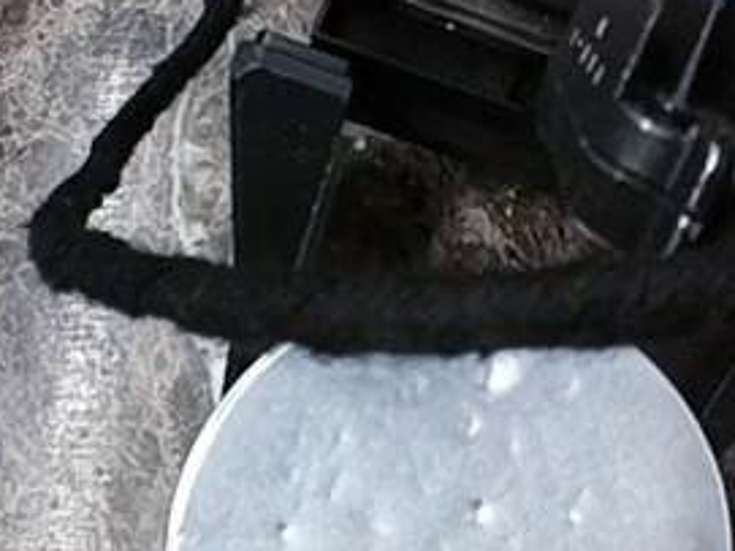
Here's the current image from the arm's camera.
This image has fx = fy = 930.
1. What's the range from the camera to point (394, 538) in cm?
12.5
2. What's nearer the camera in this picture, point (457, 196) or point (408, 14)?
point (408, 14)
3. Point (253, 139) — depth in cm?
14.9
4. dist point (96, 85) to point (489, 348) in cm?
19.0
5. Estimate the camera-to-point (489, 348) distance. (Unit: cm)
6.8
